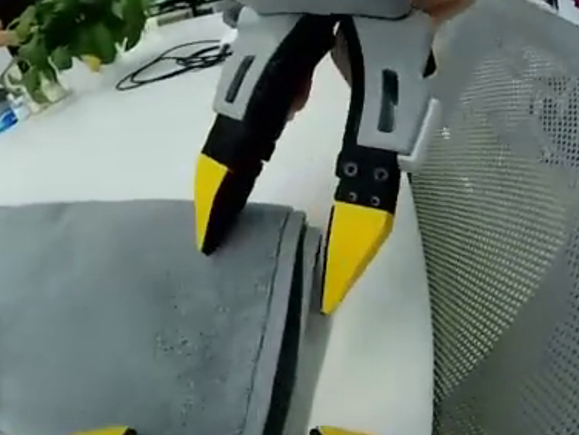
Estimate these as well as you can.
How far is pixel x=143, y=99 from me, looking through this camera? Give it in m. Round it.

approximately 0.46 metres

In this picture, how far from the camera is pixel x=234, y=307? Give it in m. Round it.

approximately 0.14 metres

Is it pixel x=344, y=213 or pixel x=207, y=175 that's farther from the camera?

pixel x=207, y=175

